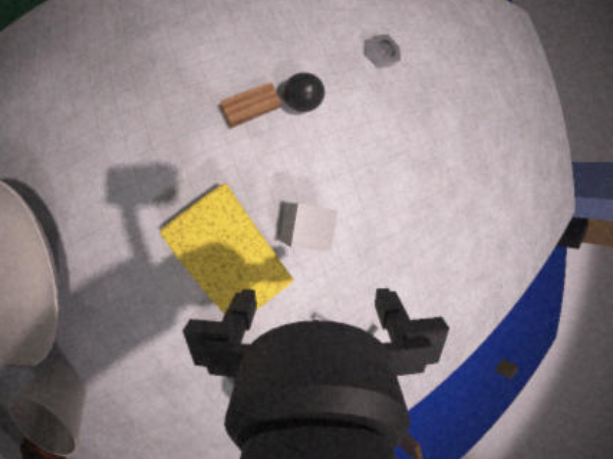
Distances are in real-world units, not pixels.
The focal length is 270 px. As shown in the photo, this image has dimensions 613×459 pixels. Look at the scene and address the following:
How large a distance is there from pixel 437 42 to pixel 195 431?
0.636 meters

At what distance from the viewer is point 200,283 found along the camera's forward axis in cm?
20.4

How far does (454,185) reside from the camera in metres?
0.343

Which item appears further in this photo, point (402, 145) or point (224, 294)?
point (402, 145)

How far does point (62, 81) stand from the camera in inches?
6.25

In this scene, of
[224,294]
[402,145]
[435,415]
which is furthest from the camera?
[435,415]

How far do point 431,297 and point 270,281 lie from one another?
0.246 m

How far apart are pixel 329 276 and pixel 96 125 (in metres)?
0.280

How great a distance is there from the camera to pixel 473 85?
34.9 cm

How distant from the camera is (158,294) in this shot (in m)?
0.221

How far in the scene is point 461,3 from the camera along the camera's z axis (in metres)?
0.336

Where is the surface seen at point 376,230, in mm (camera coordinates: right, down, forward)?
(80, 1, 299)

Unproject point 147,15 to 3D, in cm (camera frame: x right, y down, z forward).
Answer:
(-16.7, -22.0, 18.0)

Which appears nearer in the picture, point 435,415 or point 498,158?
point 498,158

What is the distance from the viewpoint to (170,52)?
19.8 cm

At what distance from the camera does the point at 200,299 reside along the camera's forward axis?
0.236 m

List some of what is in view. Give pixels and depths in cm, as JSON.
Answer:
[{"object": "bowl", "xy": [26, 274], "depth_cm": 16.1}, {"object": "sponge", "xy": [226, 250], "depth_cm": 21.0}, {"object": "nut", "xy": [386, 46], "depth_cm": 27.0}, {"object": "cup", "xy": [71, 395], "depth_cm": 15.4}, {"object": "block", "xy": [307, 227], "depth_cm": 22.8}, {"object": "ball", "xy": [303, 92], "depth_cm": 21.4}]

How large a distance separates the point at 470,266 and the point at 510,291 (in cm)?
20.2
